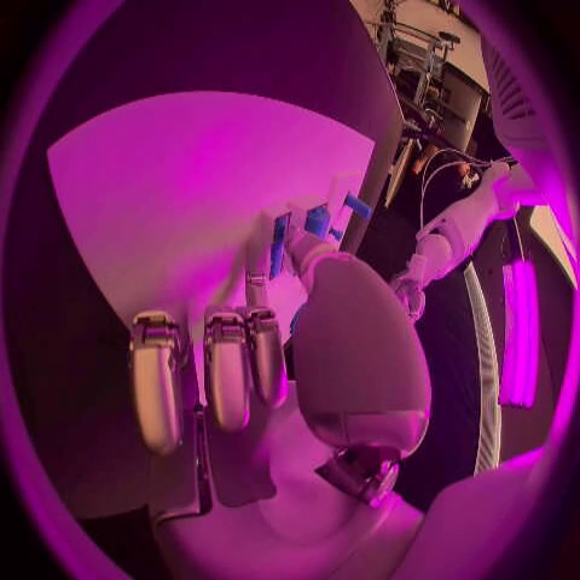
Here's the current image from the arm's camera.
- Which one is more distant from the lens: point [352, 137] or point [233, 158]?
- point [352, 137]
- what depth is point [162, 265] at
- 0.076 m
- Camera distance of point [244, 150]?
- 0.083 m
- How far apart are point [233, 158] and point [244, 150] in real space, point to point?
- 0.009 m
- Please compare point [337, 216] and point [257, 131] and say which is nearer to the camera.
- point [257, 131]
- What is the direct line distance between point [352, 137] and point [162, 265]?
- 0.234 m
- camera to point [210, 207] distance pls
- 0.086 m
